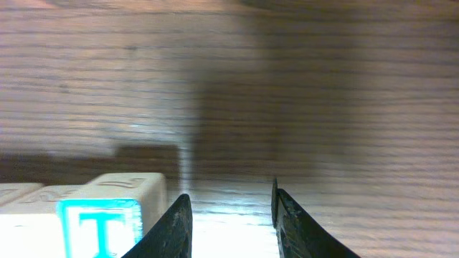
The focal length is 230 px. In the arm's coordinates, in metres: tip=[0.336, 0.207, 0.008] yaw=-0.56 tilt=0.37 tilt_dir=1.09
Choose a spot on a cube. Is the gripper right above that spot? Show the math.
Cube: pixel (13, 190)
Spot straight below the gripper: (228, 198)
Offset right in the image ~ -0.098 m
Offset up in the image ~ 0.004 m
Image right, in the arm's axes = (cos(yaw), sin(yaw)) = (cos(-0.56), sin(-0.56)) = (0.847, -0.531)
Image up, in the arm's axes = (-sin(yaw), cos(yaw)) = (0.531, 0.847)
Move = offset right * image right + offset up * image up = -0.098 * (0.847, -0.531) + 0.004 * (0.531, 0.847) = (-0.081, 0.055) m
Target = tip + move = (0.336, 0.207) + (-0.081, 0.055) = (0.255, 0.262) m
Length of the move = sqrt((-0.081)**2 + 0.055**2) = 0.098 m
Lined up (within 0.02 m)? 0.098 >= 0.02, so no
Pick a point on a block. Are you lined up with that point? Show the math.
Block: pixel (112, 211)
Spot straight below the gripper: (228, 198)
Offset right in the image ~ -0.041 m
Offset up in the image ~ 0.005 m, after correcting for the viewing angle (in raw pixels, the point is below the landing spot)
Image right, in the arm's axes = (cos(yaw), sin(yaw)) = (cos(-0.56), sin(-0.56)) = (0.847, -0.531)
Image up, in the arm's axes = (-sin(yaw), cos(yaw)) = (0.531, 0.847)
Move = offset right * image right + offset up * image up = -0.041 * (0.847, -0.531) + 0.005 * (0.531, 0.847) = (-0.032, 0.026) m
Target = tip + move = (0.336, 0.207) + (-0.032, 0.026) = (0.304, 0.233) m
Length of the move = sqrt((-0.032)**2 + 0.026**2) = 0.041 m
Lined up (within 0.02 m)? 0.041 >= 0.02, so no
